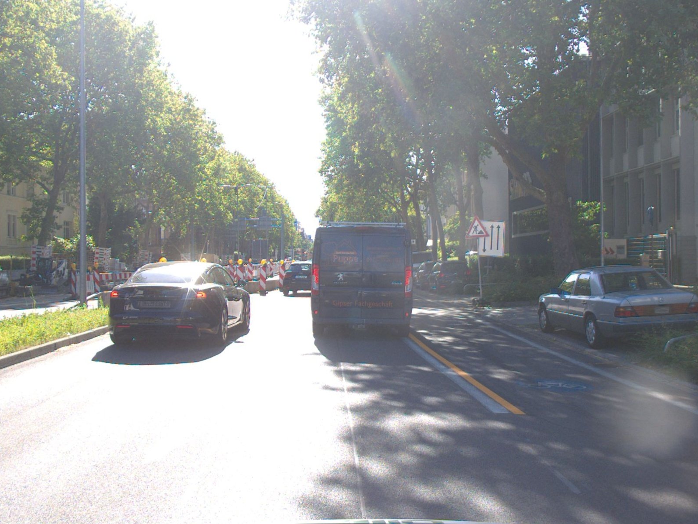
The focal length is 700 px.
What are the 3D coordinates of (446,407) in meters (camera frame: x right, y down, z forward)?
(1.06, 1.49, 7.60)

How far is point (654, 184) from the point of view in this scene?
35867 mm

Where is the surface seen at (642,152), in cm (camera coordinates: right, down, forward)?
(1554, -553, 3719)

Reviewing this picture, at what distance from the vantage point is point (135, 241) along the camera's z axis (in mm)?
79674

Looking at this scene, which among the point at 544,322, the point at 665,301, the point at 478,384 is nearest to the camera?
the point at 478,384

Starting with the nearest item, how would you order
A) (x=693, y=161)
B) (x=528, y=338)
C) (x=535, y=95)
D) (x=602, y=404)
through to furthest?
1. (x=602, y=404)
2. (x=528, y=338)
3. (x=535, y=95)
4. (x=693, y=161)

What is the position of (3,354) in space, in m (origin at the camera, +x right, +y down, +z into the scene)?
(-4.97, 1.27, 10.14)

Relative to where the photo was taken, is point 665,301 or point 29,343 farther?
point 665,301

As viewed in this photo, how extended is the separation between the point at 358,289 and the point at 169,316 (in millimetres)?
3739

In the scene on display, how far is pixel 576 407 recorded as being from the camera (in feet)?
25.3

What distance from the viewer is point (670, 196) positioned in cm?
3406

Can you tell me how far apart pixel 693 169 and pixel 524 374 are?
1046 inches

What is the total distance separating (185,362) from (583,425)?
6088 millimetres

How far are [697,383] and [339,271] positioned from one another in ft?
21.4

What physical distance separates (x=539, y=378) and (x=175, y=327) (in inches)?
221

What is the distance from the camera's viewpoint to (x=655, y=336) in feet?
36.9

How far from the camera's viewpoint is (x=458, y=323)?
1784cm

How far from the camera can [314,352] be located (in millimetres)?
11807

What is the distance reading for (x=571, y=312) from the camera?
14305 millimetres

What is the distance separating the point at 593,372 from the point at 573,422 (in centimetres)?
349

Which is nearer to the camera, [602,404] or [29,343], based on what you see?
[602,404]

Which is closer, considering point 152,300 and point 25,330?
point 152,300

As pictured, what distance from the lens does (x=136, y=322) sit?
1122 centimetres
